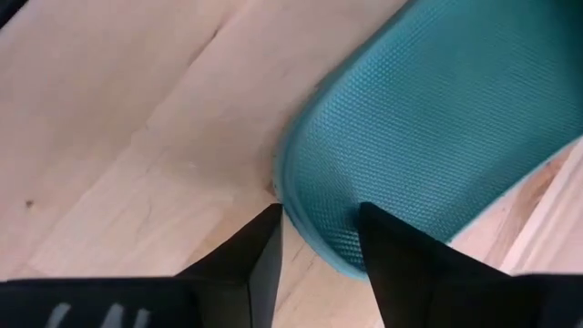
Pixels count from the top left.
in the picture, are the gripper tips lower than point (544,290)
No.

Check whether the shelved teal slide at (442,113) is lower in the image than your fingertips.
No.

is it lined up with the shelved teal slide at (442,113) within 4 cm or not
no

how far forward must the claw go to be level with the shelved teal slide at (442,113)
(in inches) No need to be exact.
About 1 in along the axis.

